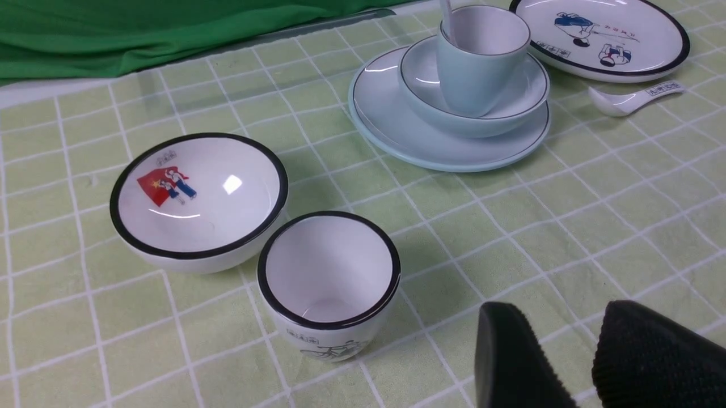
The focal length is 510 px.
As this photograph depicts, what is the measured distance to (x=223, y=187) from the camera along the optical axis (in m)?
0.379

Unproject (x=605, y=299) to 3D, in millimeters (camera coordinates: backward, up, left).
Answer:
(-355, -62, -166)

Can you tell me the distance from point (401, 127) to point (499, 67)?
0.099 m

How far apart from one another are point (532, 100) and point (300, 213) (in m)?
0.214

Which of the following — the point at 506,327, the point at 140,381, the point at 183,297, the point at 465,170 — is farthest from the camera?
the point at 465,170

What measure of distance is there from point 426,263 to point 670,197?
21.9cm

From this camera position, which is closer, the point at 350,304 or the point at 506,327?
the point at 506,327

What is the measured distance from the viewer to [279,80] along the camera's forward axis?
49.7cm

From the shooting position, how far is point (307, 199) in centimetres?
40.2

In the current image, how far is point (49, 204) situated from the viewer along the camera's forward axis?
389 mm

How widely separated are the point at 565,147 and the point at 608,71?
10.6cm

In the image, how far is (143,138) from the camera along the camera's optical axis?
1.433 feet

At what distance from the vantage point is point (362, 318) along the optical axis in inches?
10.00

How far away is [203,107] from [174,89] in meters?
0.040

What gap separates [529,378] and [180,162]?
0.330 m

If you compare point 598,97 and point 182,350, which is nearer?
point 182,350

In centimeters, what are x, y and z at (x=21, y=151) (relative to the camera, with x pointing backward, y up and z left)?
(-42.3, 4.9, 28.2)

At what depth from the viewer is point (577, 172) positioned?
0.435 metres

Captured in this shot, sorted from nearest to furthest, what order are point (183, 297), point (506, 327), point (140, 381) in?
point (506, 327)
point (140, 381)
point (183, 297)

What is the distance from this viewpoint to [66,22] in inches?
18.52

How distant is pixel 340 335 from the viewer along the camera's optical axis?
254 millimetres

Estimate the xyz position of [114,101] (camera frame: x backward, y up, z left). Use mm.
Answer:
(-467, 99, 227)

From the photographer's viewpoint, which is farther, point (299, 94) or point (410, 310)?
point (299, 94)
